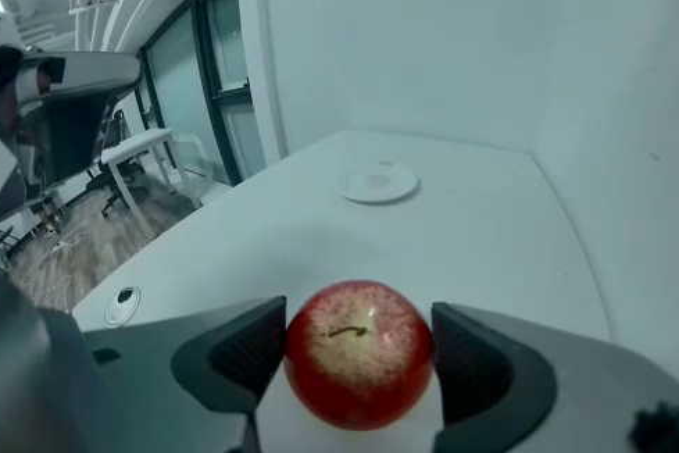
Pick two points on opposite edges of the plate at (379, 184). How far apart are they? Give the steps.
Real size ≈ 13.8 cm
Opposite edges: (340, 182), (418, 182)
Size in the image = 418 − 340 = 78 px
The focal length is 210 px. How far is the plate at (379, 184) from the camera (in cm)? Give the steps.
Distance = focal length × real size / size in the image = 210 × 13.8 / 78 = 37.2 cm
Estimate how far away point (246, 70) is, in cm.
117.0
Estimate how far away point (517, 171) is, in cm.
39.9
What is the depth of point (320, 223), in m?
0.294
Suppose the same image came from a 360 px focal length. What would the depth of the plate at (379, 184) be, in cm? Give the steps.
Distance = focal length × real size / size in the image = 360 × 13.8 / 78 = 63.7 cm
